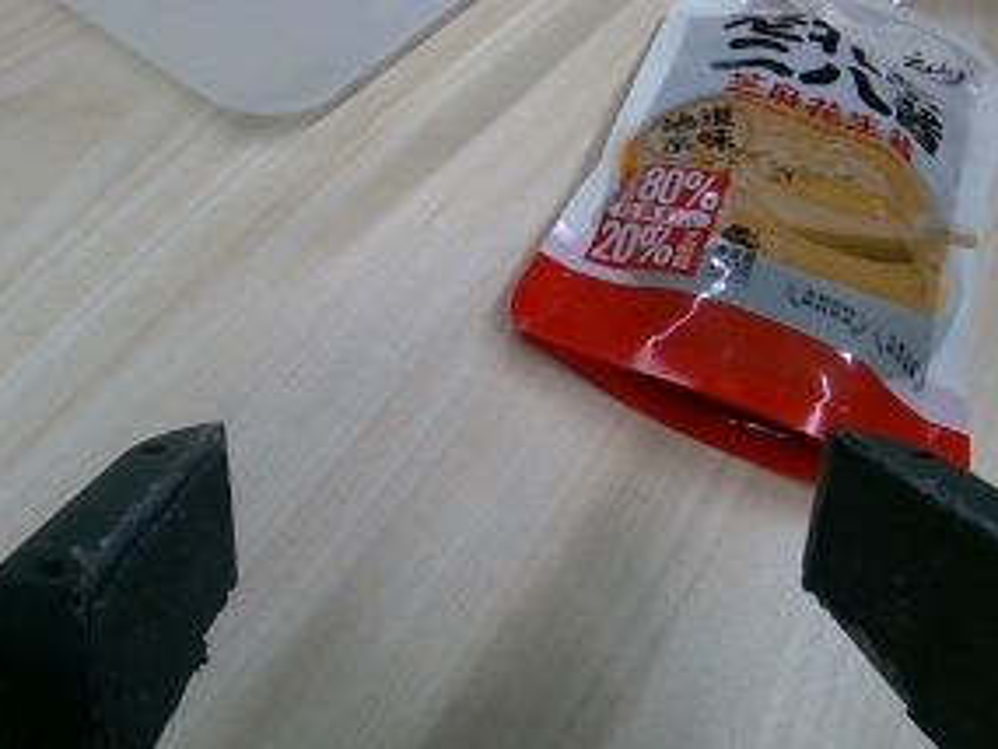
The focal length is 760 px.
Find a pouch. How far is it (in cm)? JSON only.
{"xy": [779, 194], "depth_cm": 16.1}
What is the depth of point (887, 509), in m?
0.081
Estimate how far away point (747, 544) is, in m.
0.144
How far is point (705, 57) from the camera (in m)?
0.189
